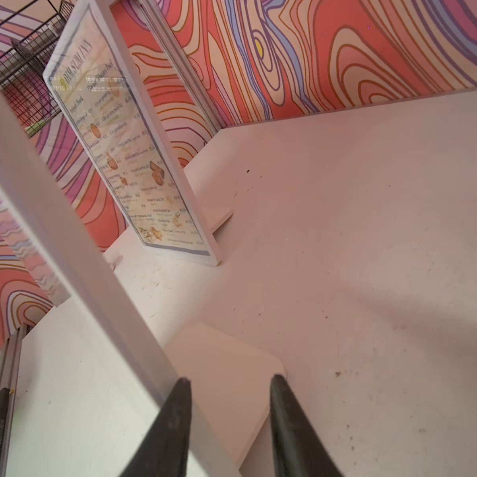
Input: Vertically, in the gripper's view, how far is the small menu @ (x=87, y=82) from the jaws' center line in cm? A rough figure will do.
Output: up: 10
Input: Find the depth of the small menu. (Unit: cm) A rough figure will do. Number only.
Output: 34
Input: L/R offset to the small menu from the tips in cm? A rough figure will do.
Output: left: 18
